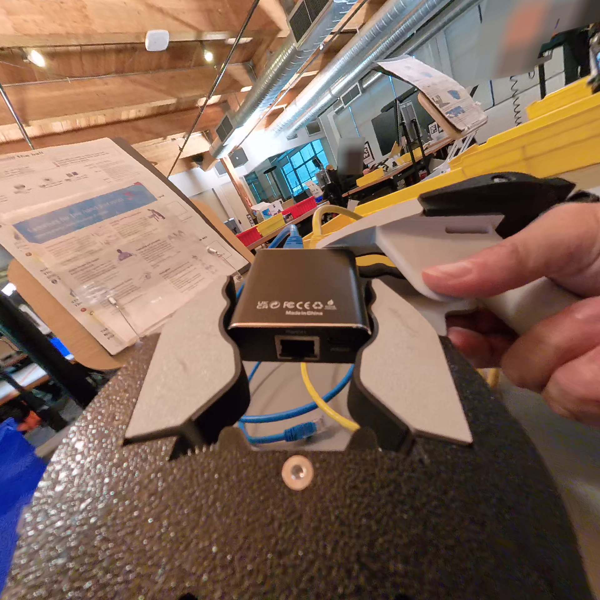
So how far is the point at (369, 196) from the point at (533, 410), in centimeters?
approx. 371.9cm
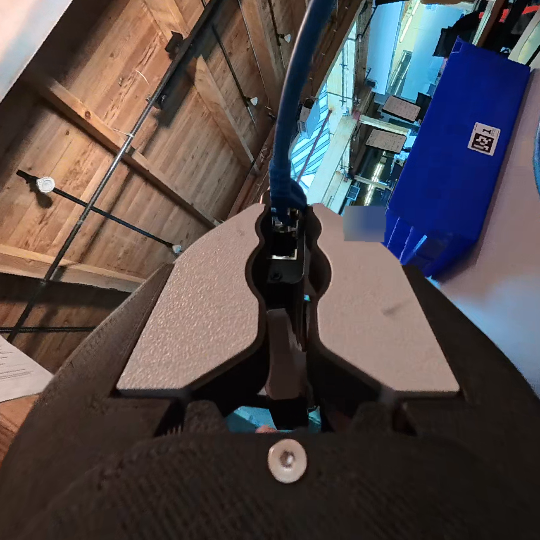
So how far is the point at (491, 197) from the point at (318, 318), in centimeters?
approx. 38.2cm
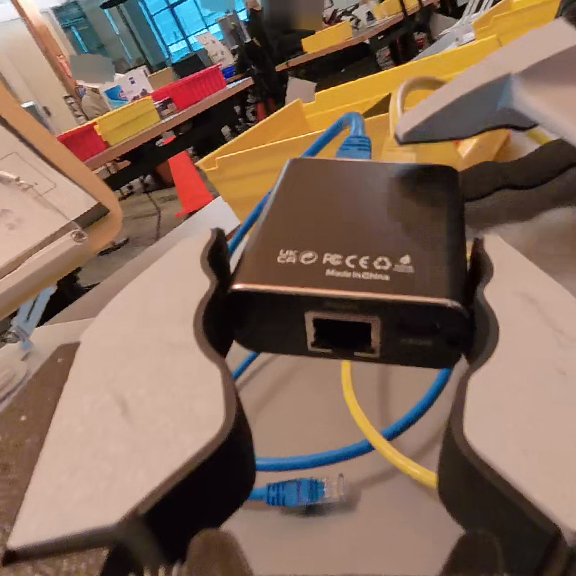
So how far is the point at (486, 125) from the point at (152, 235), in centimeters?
approx. 382.8cm
